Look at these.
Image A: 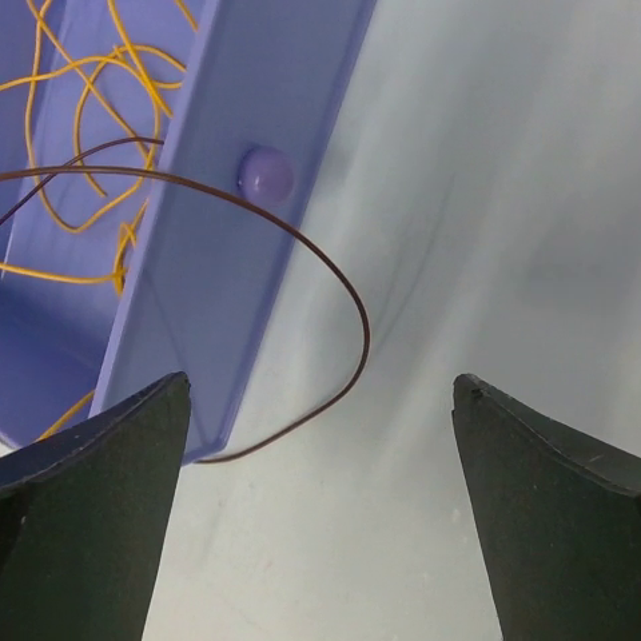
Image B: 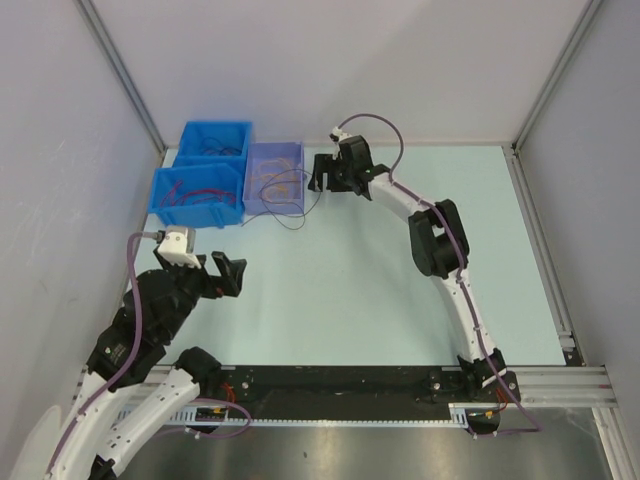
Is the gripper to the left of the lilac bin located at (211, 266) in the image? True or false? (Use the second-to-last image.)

false

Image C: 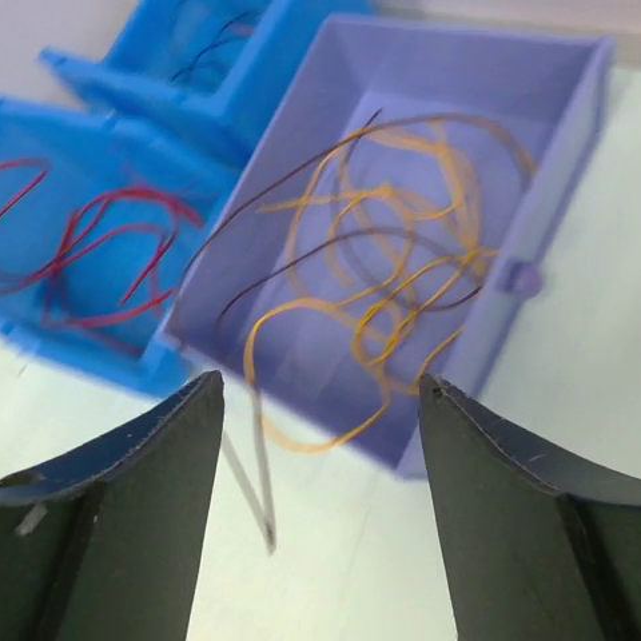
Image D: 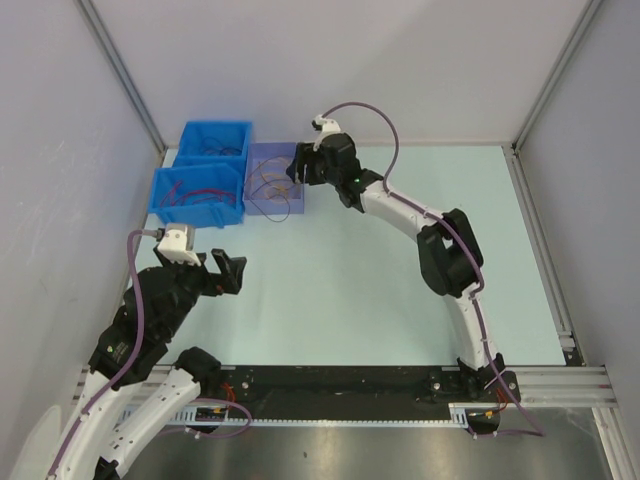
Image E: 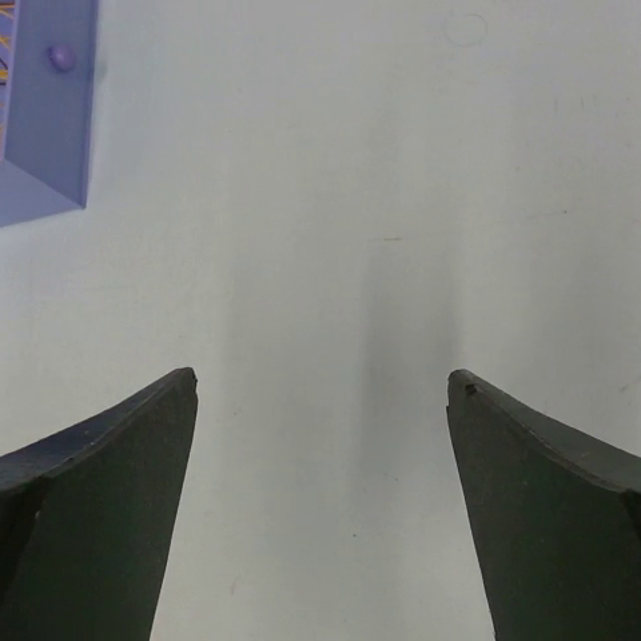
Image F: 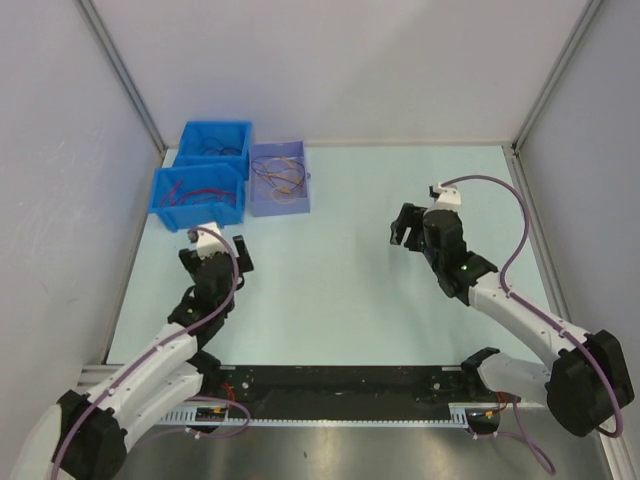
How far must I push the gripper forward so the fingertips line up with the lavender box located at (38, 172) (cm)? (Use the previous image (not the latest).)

22.8 centimetres

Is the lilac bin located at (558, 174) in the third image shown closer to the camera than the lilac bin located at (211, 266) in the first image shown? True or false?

false

